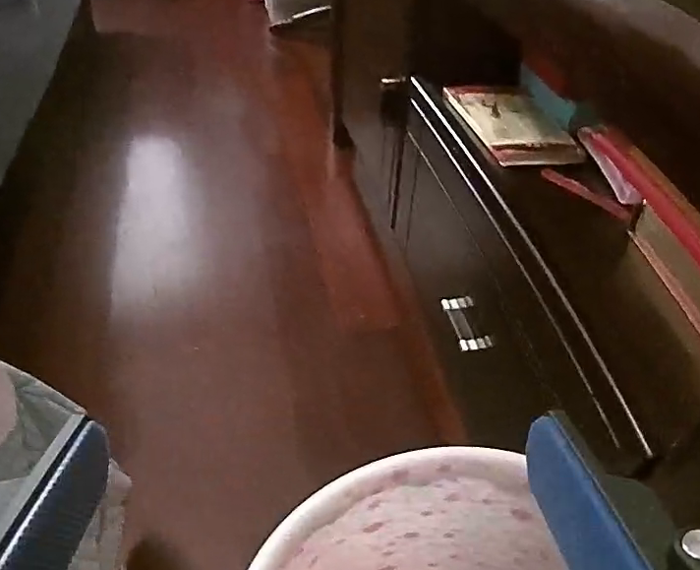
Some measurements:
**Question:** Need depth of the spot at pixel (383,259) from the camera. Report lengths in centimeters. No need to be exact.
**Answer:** 112 cm

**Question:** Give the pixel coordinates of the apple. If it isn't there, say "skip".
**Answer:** skip

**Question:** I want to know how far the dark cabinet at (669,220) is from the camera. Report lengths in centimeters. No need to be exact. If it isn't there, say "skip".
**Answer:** 42 cm

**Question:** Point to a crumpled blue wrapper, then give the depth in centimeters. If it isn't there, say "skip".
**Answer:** skip

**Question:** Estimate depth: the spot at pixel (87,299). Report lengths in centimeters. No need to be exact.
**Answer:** 101 cm

